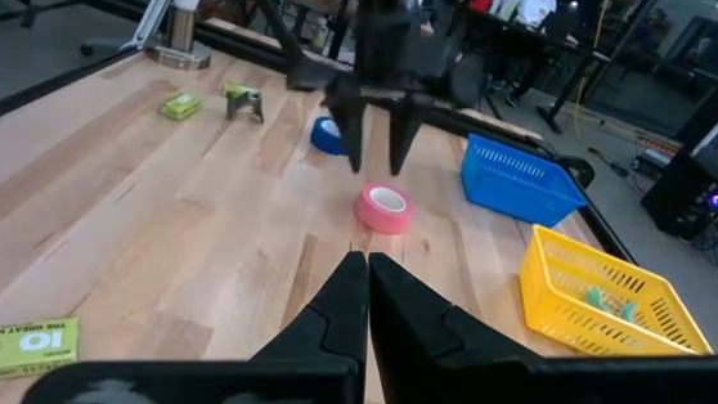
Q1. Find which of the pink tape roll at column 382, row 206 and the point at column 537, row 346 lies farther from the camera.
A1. The pink tape roll at column 382, row 206 is further away.

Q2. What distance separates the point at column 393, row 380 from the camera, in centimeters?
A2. Estimated at 8 cm.

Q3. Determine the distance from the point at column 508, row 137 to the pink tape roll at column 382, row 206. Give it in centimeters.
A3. About 46 cm.

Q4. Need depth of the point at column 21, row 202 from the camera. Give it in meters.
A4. That's 0.31 m.

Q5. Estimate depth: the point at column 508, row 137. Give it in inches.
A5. Approximately 32 in.

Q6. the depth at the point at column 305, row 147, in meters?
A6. Approximately 0.54 m.

